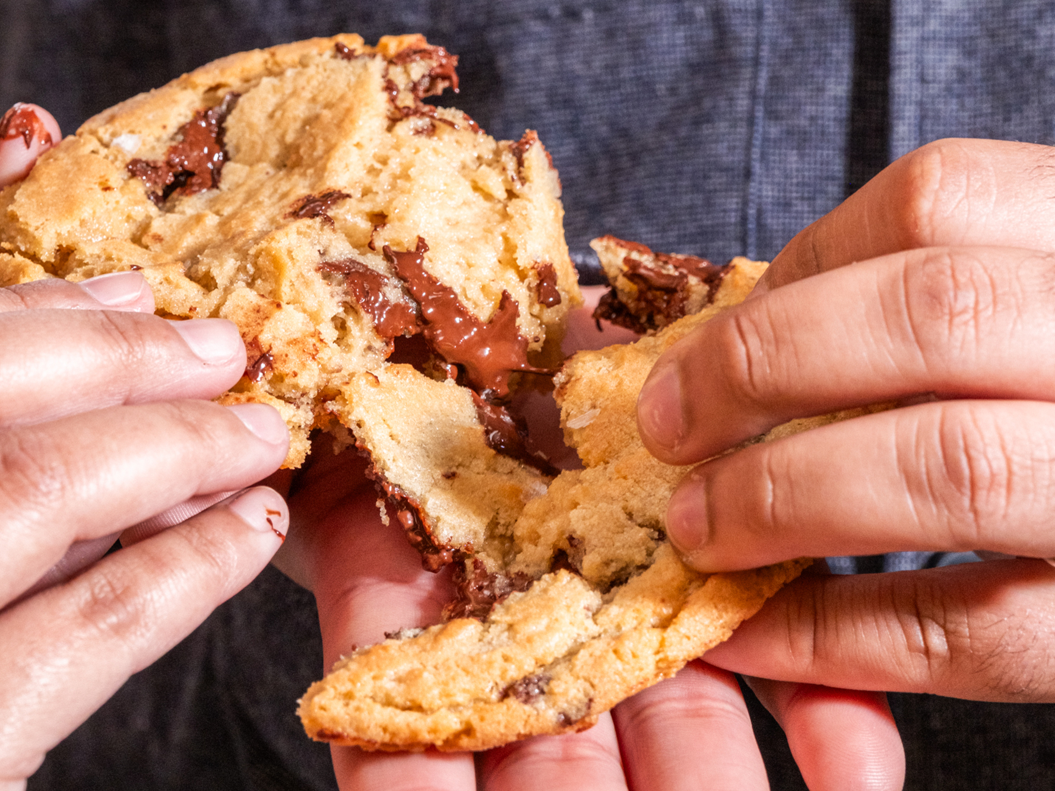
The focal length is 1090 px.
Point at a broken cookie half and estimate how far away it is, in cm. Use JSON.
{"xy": [329, 254], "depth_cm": 13.4}
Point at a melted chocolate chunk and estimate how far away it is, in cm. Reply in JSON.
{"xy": [464, 327], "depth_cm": 13.6}
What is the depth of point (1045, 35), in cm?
18.4
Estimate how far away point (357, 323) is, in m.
0.132
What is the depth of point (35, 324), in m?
0.110
